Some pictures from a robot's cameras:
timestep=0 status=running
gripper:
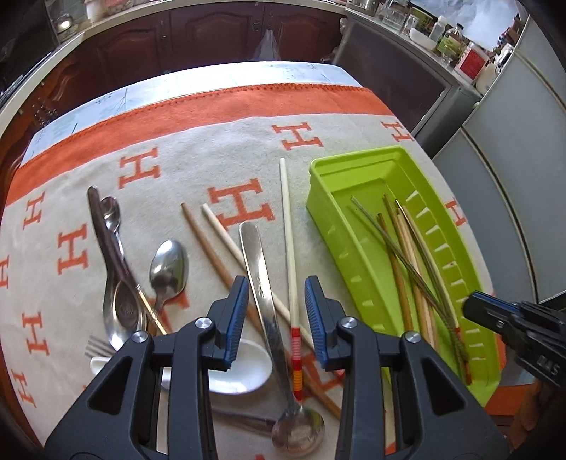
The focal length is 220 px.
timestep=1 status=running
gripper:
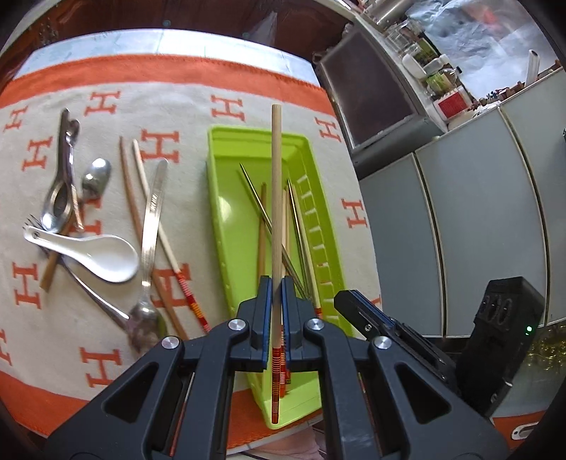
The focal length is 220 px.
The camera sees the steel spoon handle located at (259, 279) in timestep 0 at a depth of 0.155 m.
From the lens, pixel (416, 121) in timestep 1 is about 0.500 m away.
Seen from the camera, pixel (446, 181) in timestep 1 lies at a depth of 0.452 m.
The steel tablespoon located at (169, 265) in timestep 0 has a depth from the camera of 0.141 m.
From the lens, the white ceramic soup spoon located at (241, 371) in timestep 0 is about 0.122 m away.
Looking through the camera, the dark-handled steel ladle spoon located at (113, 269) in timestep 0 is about 0.129 m away.
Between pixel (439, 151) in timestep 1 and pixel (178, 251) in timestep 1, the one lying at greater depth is pixel (439, 151) in timestep 1.
